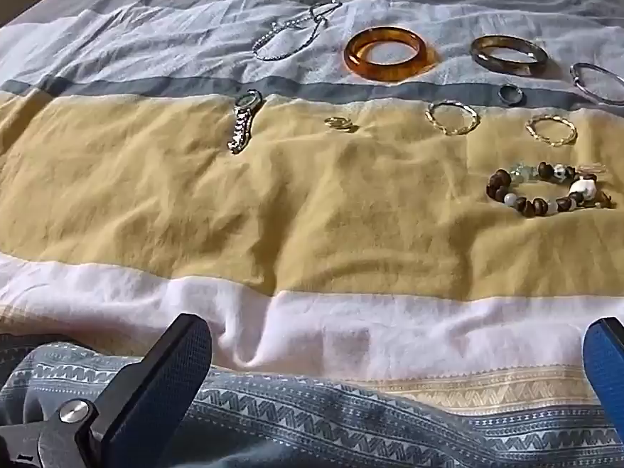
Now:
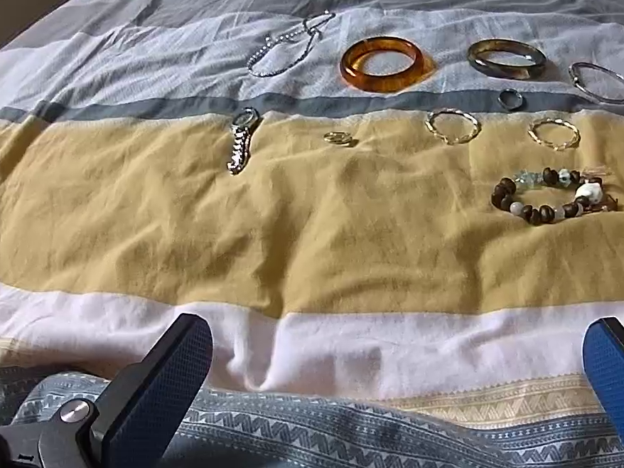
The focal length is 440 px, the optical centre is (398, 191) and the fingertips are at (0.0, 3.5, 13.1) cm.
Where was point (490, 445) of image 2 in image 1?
[474, 431]
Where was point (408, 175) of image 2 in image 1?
[405, 162]
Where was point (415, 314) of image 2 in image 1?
[405, 297]
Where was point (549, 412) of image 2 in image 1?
[533, 401]
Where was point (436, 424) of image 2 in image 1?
[421, 408]
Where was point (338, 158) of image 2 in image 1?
[337, 142]
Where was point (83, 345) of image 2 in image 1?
[76, 314]
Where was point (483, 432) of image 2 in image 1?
[468, 418]
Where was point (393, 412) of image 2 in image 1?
[379, 394]
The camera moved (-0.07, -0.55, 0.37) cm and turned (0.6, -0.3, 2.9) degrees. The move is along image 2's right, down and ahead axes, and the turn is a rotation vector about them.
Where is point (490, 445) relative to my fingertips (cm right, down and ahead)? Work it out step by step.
Same point in image 1: (474, 431)
Lens distortion: too large to triangulate
Depth ≈ 15.8 cm
Right of the camera ≈ 3.8 cm
Down from the camera ≈ 10.5 cm
Offset = (right, down, depth) − fingertips = (3.8, 10.5, 15.8) − (0.0, 3.5, 13.1) = (3.8, 7.0, 2.7) cm
Between the fingers? no
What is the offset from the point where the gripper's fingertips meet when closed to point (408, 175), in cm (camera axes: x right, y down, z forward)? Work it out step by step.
Same point in image 1: (405, 162)
Lens distortion: small
With the camera's turn undone = (405, 162) rotated by (-0.6, 0.3, -2.9) degrees = (406, 166)
Shift in y = 166 − 175 = -9 px, too small to triangulate
Depth ≈ 27.6 cm
Right of the camera = (x − centre x) × depth / focal length = (408 − 398) × 27.6 / 440 = 0.6 cm
Down from the camera = (y − centre y) × depth / focal length = (175 − 191) × 27.6 / 440 = -1.0 cm
Offset = (right, down, depth) − fingertips = (0.6, -1.0, 27.6) − (0.0, 3.5, 13.1) = (0.6, -4.5, 14.5) cm
Between the fingers? no
